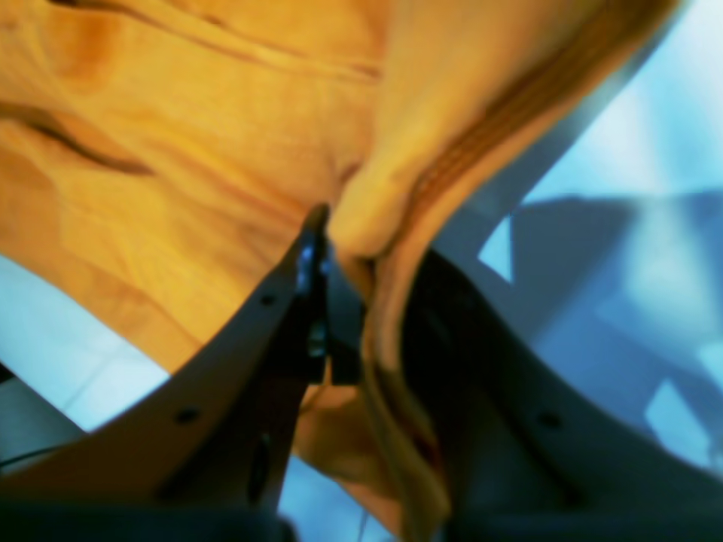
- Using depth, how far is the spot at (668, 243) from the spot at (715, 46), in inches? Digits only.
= 1.4
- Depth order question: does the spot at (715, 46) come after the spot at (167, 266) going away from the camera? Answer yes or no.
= No
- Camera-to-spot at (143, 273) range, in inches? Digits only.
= 6.7
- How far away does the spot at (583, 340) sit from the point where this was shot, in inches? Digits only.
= 3.8
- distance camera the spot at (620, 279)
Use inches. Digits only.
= 3.5
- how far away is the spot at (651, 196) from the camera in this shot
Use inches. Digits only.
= 3.3
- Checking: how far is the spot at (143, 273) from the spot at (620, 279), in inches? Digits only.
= 6.5
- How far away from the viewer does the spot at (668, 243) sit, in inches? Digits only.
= 3.3
